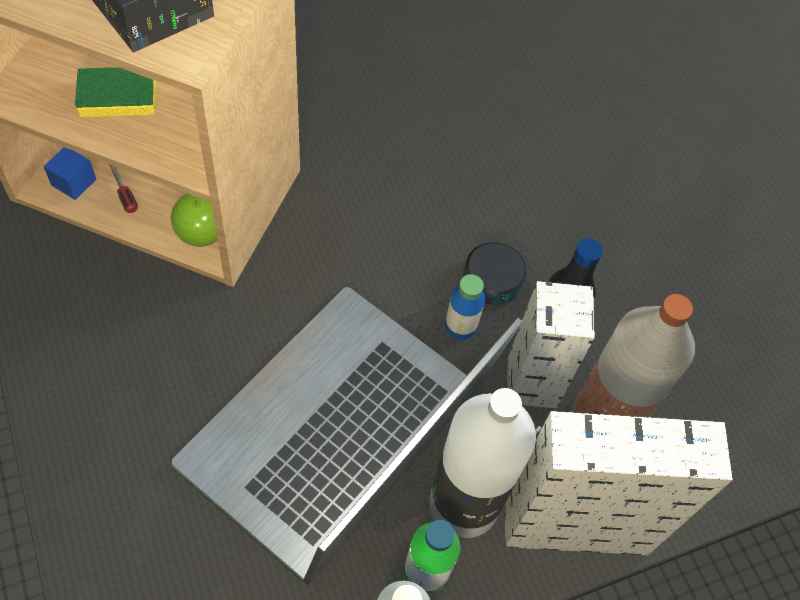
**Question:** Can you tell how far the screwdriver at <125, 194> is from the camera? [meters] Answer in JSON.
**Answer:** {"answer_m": 1.34}

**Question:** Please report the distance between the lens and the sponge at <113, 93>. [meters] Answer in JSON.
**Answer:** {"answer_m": 1.18}

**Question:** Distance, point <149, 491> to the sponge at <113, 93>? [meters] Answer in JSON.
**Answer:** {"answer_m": 0.49}

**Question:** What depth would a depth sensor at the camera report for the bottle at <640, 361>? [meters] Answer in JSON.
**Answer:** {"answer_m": 1.03}

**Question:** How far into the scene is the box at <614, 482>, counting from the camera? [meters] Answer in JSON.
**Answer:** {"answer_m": 0.95}

